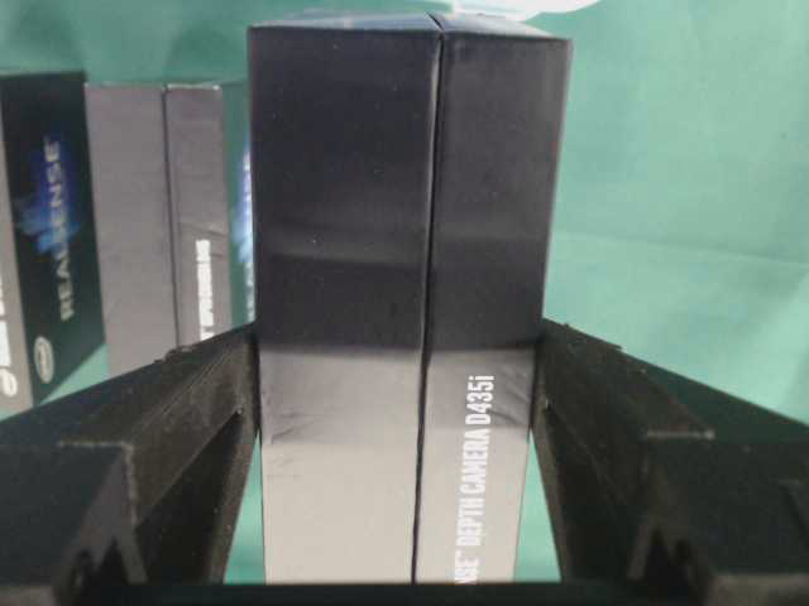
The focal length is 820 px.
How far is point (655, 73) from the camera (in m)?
0.396
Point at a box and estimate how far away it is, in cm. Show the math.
Position in the image: (52, 328)
Endpoints: (51, 73), (51, 392)
Span in the image = 392 − 73 = 319 px
Physical span ≈ 14.5 cm
Depth = focal length × physical span / span in the image = 820 × 14.5 / 319 = 37.3 cm
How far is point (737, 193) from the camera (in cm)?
41.0
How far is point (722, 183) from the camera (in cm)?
40.9
